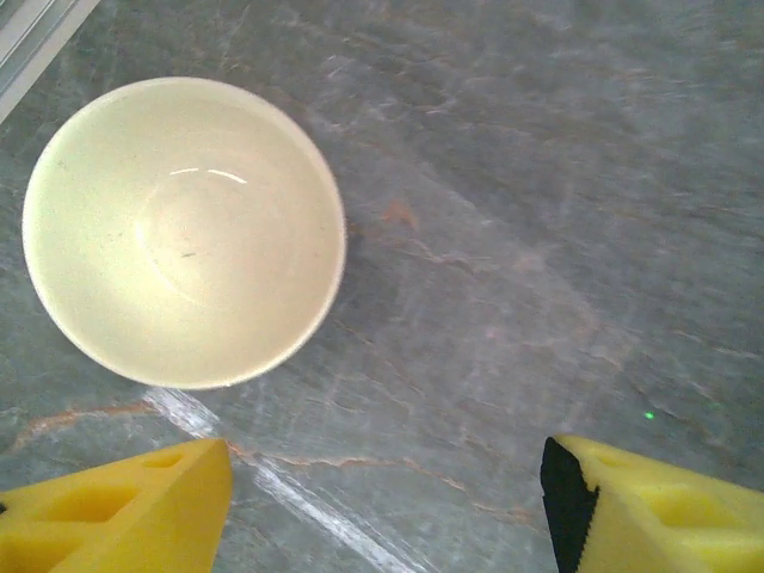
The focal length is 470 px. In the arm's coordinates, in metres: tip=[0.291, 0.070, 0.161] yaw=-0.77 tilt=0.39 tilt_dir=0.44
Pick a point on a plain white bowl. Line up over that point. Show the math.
Plain white bowl: pixel (185, 233)
Going straight down, the gripper lands at: (342, 331)
Error right in the image ≈ -0.073 m
Error up in the image ≈ 0.052 m
Image right, in the arm's axes = (cos(yaw), sin(yaw)) = (cos(-0.77), sin(-0.77)) = (0.718, -0.696)
Image up, in the arm's axes = (-sin(yaw), cos(yaw)) = (0.696, 0.718)
Move = error right * image right + error up * image up = -0.073 * (0.718, -0.696) + 0.052 * (0.696, 0.718) = (-0.016, 0.088) m
New position = tip + move = (0.291, 0.070) + (-0.016, 0.088) = (0.275, 0.158) m
Length of the move = sqrt((-0.016)^2 + 0.088^2) = 0.089 m
Lined up already (within 0.02 m)? 0.089 >= 0.02, so no
